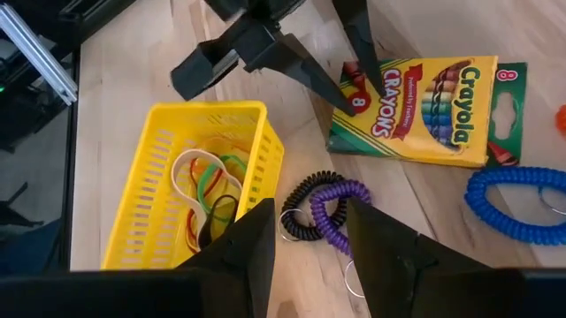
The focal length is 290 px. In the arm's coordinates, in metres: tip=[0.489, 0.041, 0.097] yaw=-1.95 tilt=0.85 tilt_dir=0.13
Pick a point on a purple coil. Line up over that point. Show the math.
Purple coil: pixel (348, 188)
Where the gripper would land: (376, 233)
Gap right in the picture: about -0.013 m
Gap up in the picture: about 0.029 m
Picture right, in the arm's axes = (cos(yaw), sin(yaw)) = (cos(-1.95), sin(-1.95)) = (-0.370, -0.929)
Picture up, in the arm's axes = (-sin(yaw), cos(yaw)) = (0.929, -0.370)
Move = gap right * picture right + gap up * picture up = -0.013 * (-0.370, -0.929) + 0.029 * (0.929, -0.370) = (0.032, 0.001) m
New position = tip + move = (0.489, 0.041) + (0.032, 0.001) = (0.521, 0.042) m
Length of the move = sqrt(0.032^2 + 0.001^2) = 0.032 m
Already lined up (within 0.02 m)? 0.032 >= 0.02, so no
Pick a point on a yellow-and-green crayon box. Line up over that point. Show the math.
Yellow-and-green crayon box: pixel (423, 124)
Where the gripper would land: (376, 233)
Gap right in the picture: about 0.040 m
Gap up in the picture: about 0.065 m
Picture right, in the arm's axes = (cos(yaw), sin(yaw)) = (cos(-1.95), sin(-1.95)) = (-0.370, -0.929)
Picture up, in the arm's axes = (-sin(yaw), cos(yaw)) = (0.929, -0.370)
Move = gap right * picture right + gap up * picture up = 0.040 * (-0.370, -0.929) + 0.065 * (0.929, -0.370) = (0.046, -0.061) m
New position = tip + move = (0.489, 0.041) + (0.046, -0.061) = (0.535, -0.020) m
Length of the move = sqrt(0.046^2 + (-0.061)^2) = 0.076 m
Already lined up (within 0.02 m)? 0.076 >= 0.02, so no
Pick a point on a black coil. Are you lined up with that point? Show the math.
Black coil: pixel (307, 233)
Where the gripper would land: (376, 233)
Gap right in the picture: about -0.046 m
Gap up in the picture: about 0.001 m
Picture right, in the arm's axes = (cos(yaw), sin(yaw)) = (cos(-1.95), sin(-1.95)) = (-0.370, -0.929)
Picture up, in the arm's axes = (-sin(yaw), cos(yaw)) = (0.929, -0.370)
Move = gap right * picture right + gap up * picture up = -0.046 * (-0.370, -0.929) + 0.001 * (0.929, -0.370) = (0.018, 0.042) m
New position = tip + move = (0.489, 0.041) + (0.018, 0.042) = (0.507, 0.083) m
Length of the move = sqrt(0.018^2 + 0.042^2) = 0.046 m
Lined up (within 0.02 m)? 0.046 >= 0.02, so no
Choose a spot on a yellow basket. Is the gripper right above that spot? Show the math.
Yellow basket: pixel (146, 243)
Where the gripper would land: (376, 233)
Gap right in the picture: about -0.176 m
Gap up in the picture: about -0.004 m
Picture right, in the arm's axes = (cos(yaw), sin(yaw)) = (cos(-1.95), sin(-1.95)) = (-0.370, -0.929)
Picture up, in the arm's axes = (-sin(yaw), cos(yaw)) = (0.929, -0.370)
Move = gap right * picture right + gap up * picture up = -0.176 * (-0.370, -0.929) + (-0.004) * (0.929, -0.370) = (0.061, 0.165) m
New position = tip + move = (0.489, 0.041) + (0.061, 0.165) = (0.550, 0.206) m
Length of the move = sqrt(0.061^2 + 0.165^2) = 0.176 m
Lined up (within 0.02 m)? 0.176 >= 0.02, so no
